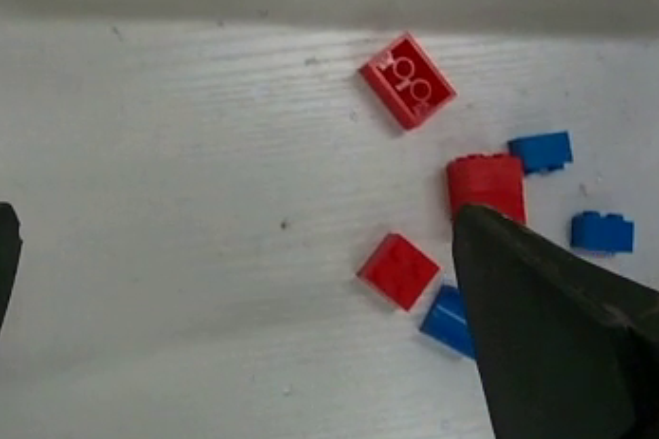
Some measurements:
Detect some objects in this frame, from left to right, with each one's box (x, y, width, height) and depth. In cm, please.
- red toy brick: [359, 234, 80, 76]; 20.8 cm
- red toy brick: [361, 34, 95, 97]; 21.2 cm
- red toy brick: [446, 154, 80, 70]; 20.9 cm
- blue plastic toy part: [507, 131, 67, 44]; 22.0 cm
- blue plastic toy part: [570, 211, 64, 44]; 22.0 cm

